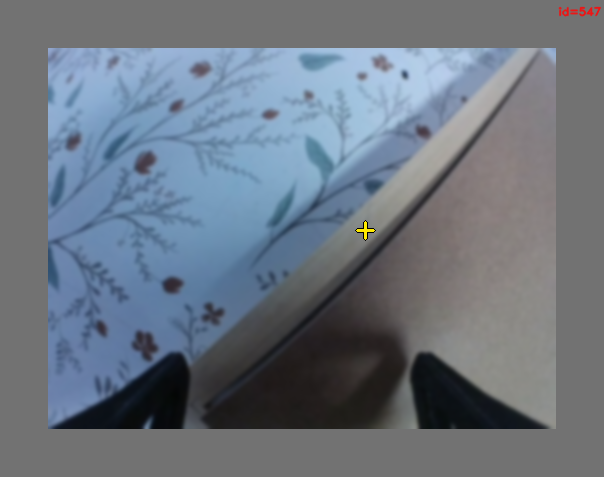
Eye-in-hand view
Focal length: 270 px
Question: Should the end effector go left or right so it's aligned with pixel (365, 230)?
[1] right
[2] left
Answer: [1] right

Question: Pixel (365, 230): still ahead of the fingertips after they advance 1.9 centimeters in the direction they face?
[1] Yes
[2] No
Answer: [1] Yes

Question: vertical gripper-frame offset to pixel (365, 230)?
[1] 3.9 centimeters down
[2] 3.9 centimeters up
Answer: [2] 3.9 centimeters up

